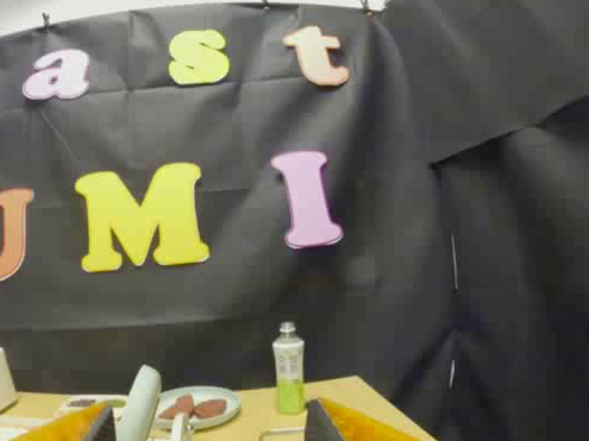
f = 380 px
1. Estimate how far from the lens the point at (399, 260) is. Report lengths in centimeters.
110.9
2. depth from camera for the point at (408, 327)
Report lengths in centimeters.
107.9
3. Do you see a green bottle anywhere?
Yes
